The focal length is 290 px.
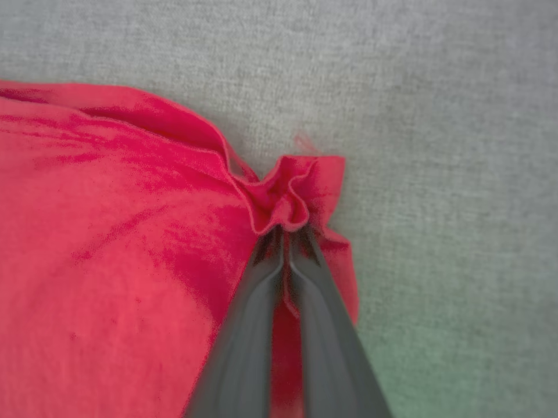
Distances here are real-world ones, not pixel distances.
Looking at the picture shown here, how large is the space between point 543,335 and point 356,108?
104 mm

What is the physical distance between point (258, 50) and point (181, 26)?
33mm

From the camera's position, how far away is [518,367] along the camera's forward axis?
3.77 inches

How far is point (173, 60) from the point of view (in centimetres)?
10.8

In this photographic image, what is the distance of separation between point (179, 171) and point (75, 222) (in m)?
0.046

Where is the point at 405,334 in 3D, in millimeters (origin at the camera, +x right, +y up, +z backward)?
(44, -44, -98)

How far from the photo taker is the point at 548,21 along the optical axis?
95mm

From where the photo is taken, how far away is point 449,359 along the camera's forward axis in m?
0.097

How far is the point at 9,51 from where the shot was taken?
117 millimetres

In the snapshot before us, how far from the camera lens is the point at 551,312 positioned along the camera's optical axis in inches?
3.72

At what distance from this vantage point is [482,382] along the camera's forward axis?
0.318 feet

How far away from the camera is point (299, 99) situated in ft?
0.332

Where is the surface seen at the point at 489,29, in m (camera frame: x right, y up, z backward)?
(0.075, 0.064, -0.096)

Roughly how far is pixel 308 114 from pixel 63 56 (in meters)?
0.106

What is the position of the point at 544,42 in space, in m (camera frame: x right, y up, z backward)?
(0.095, 0.060, -0.095)

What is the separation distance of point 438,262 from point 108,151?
0.129 m

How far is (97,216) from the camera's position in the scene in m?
0.108
